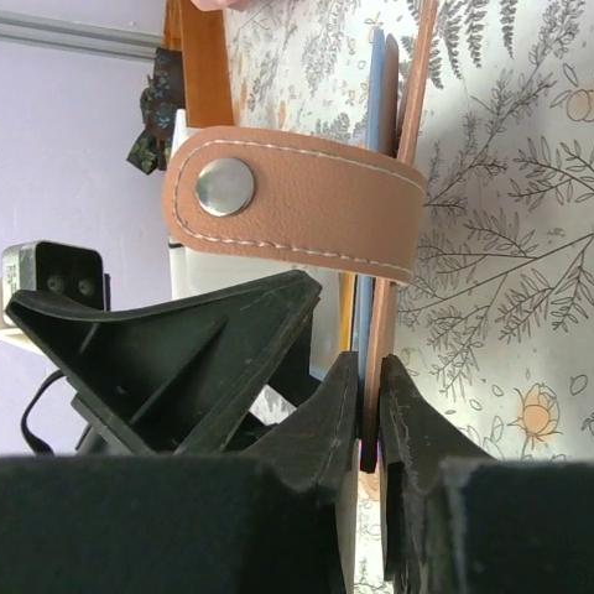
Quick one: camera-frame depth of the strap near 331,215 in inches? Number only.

3.8

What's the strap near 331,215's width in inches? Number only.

0.9

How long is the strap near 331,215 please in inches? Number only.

1.9

